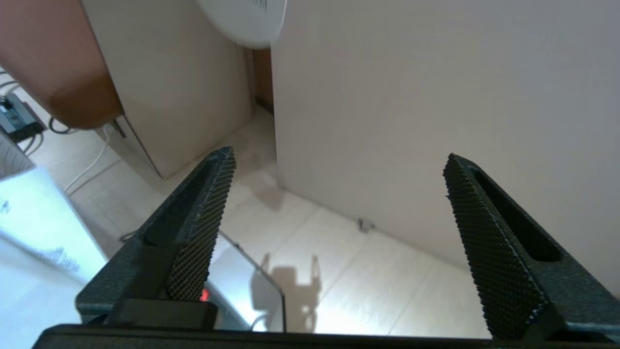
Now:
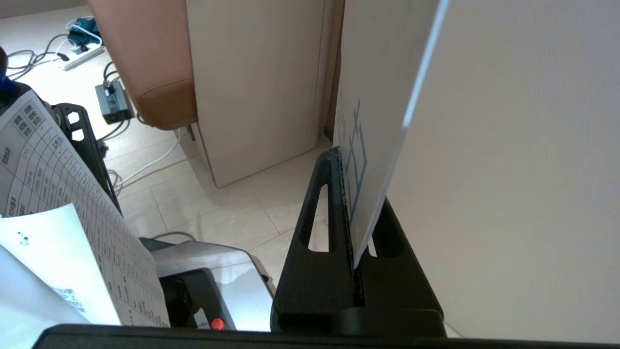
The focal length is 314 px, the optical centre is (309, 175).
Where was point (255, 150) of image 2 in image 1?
[191, 132]
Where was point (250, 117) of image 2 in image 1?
[178, 99]
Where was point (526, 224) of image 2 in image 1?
[443, 129]
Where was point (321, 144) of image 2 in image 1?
[257, 114]
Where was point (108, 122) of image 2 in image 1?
[16, 140]
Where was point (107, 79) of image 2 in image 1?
[0, 94]
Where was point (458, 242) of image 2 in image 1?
[396, 163]
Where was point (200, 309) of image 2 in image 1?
hidden
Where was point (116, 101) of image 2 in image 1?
[19, 115]
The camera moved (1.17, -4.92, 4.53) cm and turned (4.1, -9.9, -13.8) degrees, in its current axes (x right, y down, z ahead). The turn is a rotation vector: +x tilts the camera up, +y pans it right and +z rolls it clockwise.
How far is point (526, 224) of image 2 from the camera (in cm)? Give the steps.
In image 1: (443, 129)
Lens distortion: small
Without the rotation = (443, 129) rotated by (-4.1, 9.9, 13.8) degrees = (517, 191)
Parallax in y = 191 − 224 = -33 px
Pixels from centre = 191 − 175 = 16 px
Depth = (focal length × move down − pixels from centre × move ahead) / parallax = (314 × (-4.92) − 16 × 4.53) / (-33) = (-1544.88 − 72.48) / (-33) = -1617.36 / (-33) = 49.0 cm
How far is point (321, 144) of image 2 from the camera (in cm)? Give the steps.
In image 1: (257, 114)
Lens distortion: small
Without the rotation = (257, 114) rotated by (-4.1, 9.9, 13.8) degrees = (325, 133)
Parallax in y = 133 − 144 = -11 px
Pixels from centre = 133 − 175 = -42 px
Depth = (focal length × move down − pixels from centre × move ahead) / parallax = (314 × (-4.92) − (-42) × 4.53) / (-11) = (-1544.88 − (-190.26)) / (-11) = -1354.62 / (-11) = 123.1 cm
